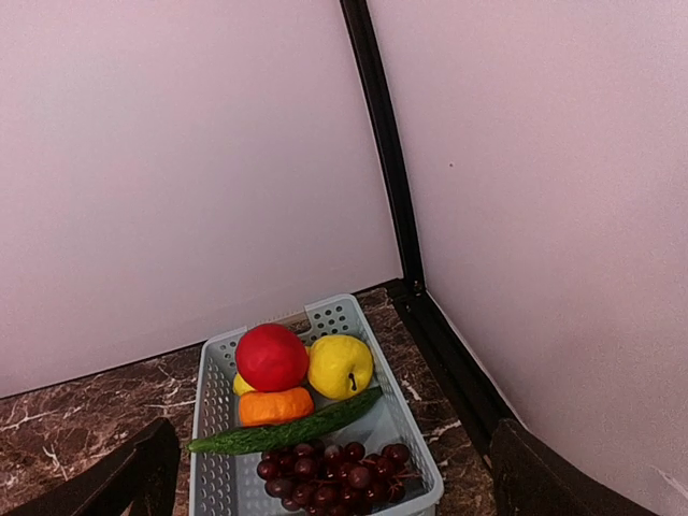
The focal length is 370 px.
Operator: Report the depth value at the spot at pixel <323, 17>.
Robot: around 17.6 inches
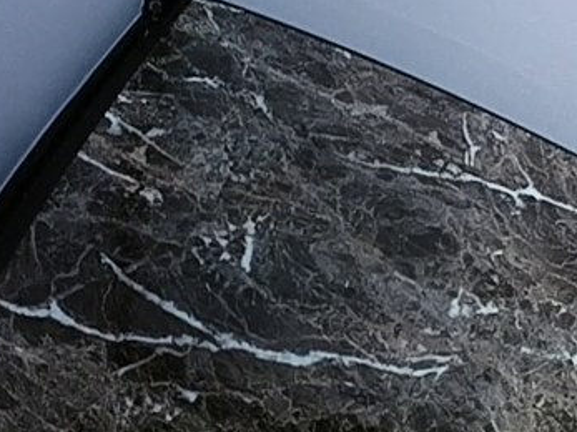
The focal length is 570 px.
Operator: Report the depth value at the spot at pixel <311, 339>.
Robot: around 13.3 inches
